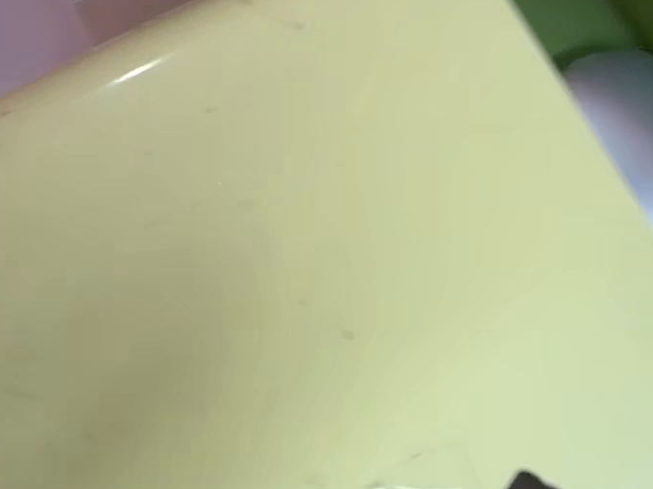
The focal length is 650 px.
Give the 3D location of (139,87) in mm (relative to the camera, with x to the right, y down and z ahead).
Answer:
(-57, -44, 186)

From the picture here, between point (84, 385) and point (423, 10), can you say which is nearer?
point (84, 385)

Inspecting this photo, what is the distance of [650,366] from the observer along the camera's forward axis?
0.650 ft

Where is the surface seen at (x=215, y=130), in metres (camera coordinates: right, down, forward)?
(-0.034, -0.032, 0.188)

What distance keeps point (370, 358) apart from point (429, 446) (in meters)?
0.03

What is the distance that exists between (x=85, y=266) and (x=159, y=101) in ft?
0.17

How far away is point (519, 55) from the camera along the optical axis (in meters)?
0.21

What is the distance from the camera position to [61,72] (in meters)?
0.18

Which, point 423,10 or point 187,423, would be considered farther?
point 423,10

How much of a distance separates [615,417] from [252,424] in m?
0.09

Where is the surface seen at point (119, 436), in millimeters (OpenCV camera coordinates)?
(-56, 48, 173)

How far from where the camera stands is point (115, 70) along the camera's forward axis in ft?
0.61

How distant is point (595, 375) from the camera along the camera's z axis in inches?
7.70

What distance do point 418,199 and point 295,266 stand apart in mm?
40

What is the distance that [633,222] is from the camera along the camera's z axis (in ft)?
0.67

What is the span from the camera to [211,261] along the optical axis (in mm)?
183

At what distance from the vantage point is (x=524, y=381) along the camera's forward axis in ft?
0.63

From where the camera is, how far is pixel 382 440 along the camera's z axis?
18.4cm

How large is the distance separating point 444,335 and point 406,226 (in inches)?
1.15

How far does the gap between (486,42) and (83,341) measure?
0.476 feet
